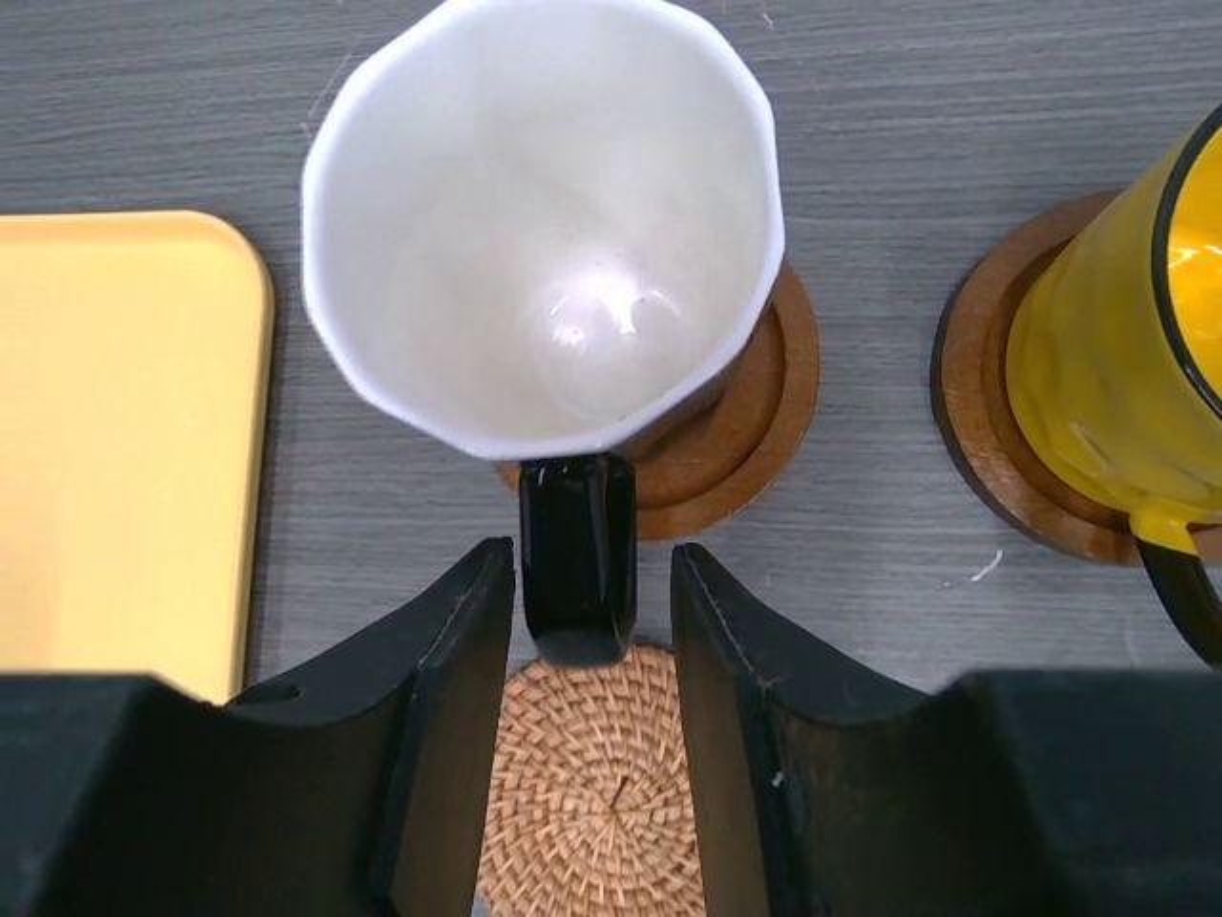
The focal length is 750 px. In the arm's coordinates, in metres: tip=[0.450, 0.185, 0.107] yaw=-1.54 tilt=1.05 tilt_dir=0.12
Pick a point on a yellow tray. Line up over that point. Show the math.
Yellow tray: pixel (134, 314)
Spot straight below the gripper: (589, 556)
Gap right in the picture ~ -0.177 m
Gap up in the picture ~ 0.092 m
Picture right, in the arm's axes = (cos(yaw), sin(yaw)) = (cos(-1.54), sin(-1.54)) = (0.031, -1.000)
Picture up, in the arm's axes = (-sin(yaw), cos(yaw)) = (1.000, 0.031)
Move = gap right * picture right + gap up * picture up = -0.177 * (0.031, -1.000) + 0.092 * (1.000, 0.031) = (0.087, 0.180) m
Target = tip + move = (0.450, 0.185) + (0.087, 0.180) = (0.537, 0.365) m
Distance to move = sqrt(0.087**2 + 0.180**2) = 0.200 m
Lined up before the move (within 0.02 m)? 0.200 >= 0.02, so no
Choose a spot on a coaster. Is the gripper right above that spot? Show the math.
Coaster: pixel (1007, 476)
Spot straight below the gripper: (589, 556)
Gap right in the picture ~ 0.108 m
Gap up in the picture ~ 0.026 m
Picture right, in the arm's axes = (cos(yaw), sin(yaw)) = (cos(-1.54), sin(-1.54)) = (0.031, -1.000)
Picture up, in the arm's axes = (-sin(yaw), cos(yaw)) = (1.000, 0.031)
Move = gap right * picture right + gap up * picture up = 0.108 * (0.031, -1.000) + 0.026 * (1.000, 0.031) = (0.029, -0.107) m
Target = tip + move = (0.450, 0.185) + (0.029, -0.107) = (0.479, 0.078) m
Distance to move = sqrt(0.029**2 + (-0.107)**2) = 0.111 m
Lined up (within 0.02 m)? 0.111 >= 0.02, so no
